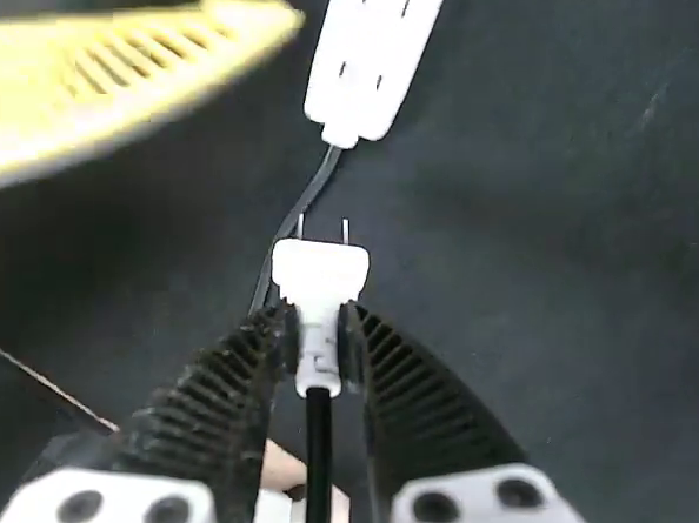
### Guess how far the spot at (598, 178) is from the lens.
20 centimeters

### Estimate the real-world distance between the spot at (381, 180) and the spot at (374, 373).
11 centimeters

### Less than 44 centimeters from the camera: is that where the spot at (381, 180) is? Yes or no?
yes

### Give the depth of the spot at (152, 141) relative to the camera.
20 centimeters

